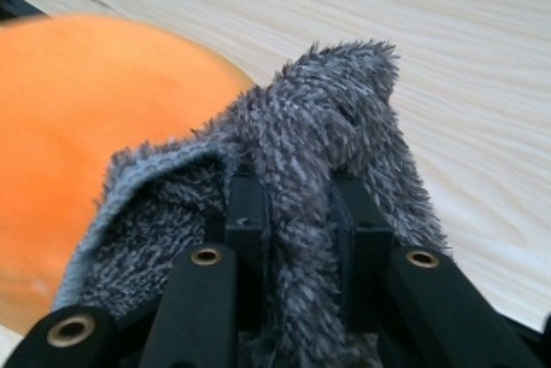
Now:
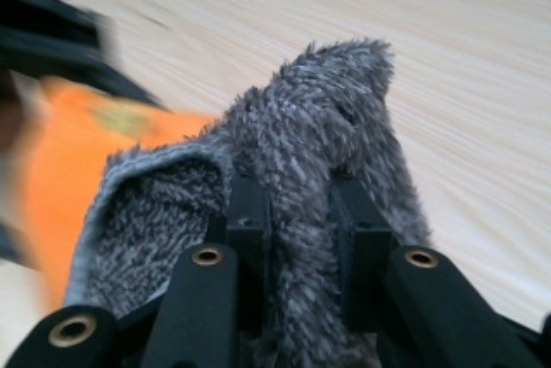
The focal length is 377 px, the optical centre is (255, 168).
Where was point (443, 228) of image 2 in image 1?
hidden
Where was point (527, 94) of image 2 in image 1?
[497, 50]
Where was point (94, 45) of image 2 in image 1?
moved
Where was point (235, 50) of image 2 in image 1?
[184, 25]
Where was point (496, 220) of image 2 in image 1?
[478, 187]
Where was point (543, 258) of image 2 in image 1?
[530, 224]
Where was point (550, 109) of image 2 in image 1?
[522, 65]
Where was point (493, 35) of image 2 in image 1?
out of view
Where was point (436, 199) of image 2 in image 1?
hidden
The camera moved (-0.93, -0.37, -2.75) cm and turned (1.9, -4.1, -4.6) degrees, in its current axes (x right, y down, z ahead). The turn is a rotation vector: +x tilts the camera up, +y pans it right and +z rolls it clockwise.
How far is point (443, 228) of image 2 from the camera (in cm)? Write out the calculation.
Same point in image 1: hidden, so can't triangulate
Depth by eye ≈ 20.7 cm
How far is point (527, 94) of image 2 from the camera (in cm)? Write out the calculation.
Same point in image 1: (497, 50)
Lens distortion: small
Corrected for the turn = (497, 50) rotated by (-1.9, 4.1, 4.6) degrees = (543, 80)
Parallax in x = 543 - 527 = 16 px
Pixels from centre = 543 - 255 = 288 px
Depth = (focal length × move right - pixels from centre × move ahead) / parallax = (377 × (-0.93) - 288 × (-2.75)) / 16 = (-350.61 - (-792)) / 16 = 441.39 / 16 = 27.6 cm
